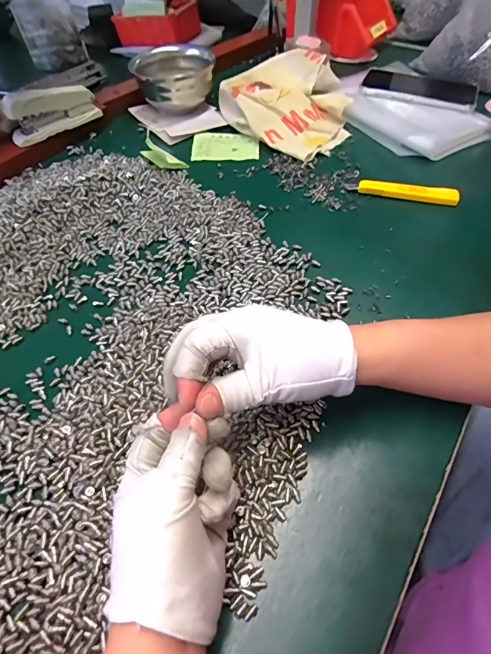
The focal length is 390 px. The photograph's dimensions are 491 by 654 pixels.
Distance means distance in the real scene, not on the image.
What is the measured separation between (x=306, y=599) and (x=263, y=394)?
0.130m

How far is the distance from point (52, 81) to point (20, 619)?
79.6 cm

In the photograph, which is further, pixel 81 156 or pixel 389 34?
pixel 389 34

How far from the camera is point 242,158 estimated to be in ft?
1.756

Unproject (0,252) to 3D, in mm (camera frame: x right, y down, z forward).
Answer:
(-263, -80, 415)

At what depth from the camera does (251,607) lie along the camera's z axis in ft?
0.787

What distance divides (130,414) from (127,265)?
178 millimetres

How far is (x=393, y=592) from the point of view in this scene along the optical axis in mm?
237

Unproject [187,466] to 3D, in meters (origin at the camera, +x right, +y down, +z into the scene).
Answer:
(-0.032, 0.078, 0.216)

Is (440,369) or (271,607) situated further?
(440,369)

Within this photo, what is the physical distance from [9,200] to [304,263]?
0.345 meters

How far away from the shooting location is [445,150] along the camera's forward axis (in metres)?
0.506

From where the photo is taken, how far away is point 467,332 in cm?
27.5

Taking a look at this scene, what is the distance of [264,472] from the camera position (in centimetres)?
27.9

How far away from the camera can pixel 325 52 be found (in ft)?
2.028

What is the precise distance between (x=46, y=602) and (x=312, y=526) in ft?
0.573

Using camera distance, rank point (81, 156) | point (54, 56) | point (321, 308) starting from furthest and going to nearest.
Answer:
point (54, 56) → point (81, 156) → point (321, 308)

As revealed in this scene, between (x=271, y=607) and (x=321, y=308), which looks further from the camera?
(x=321, y=308)

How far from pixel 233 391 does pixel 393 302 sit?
21.5cm

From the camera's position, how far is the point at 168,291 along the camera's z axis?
0.394 meters

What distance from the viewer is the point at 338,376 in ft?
0.807

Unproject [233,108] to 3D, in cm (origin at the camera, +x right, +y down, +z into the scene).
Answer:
(-1.8, -31.9, 56.3)

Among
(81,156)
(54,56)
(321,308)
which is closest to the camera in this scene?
(321,308)
